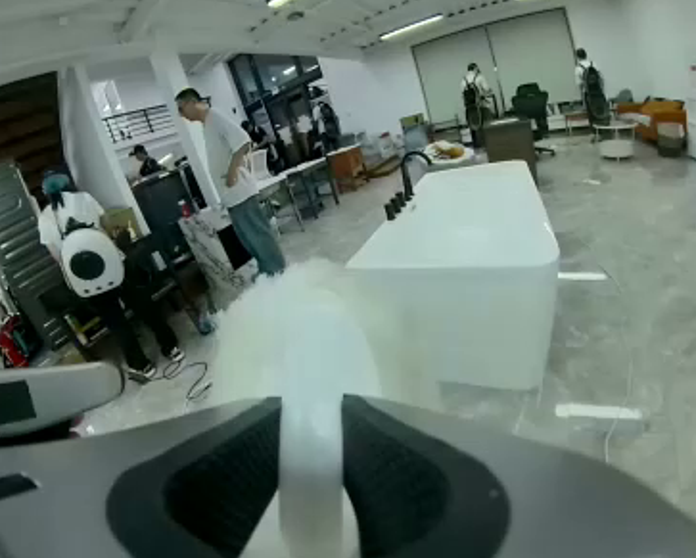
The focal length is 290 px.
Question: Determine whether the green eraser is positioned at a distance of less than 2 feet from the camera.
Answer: not in view

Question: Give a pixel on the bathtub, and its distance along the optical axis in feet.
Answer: (470, 265), 3.0 feet

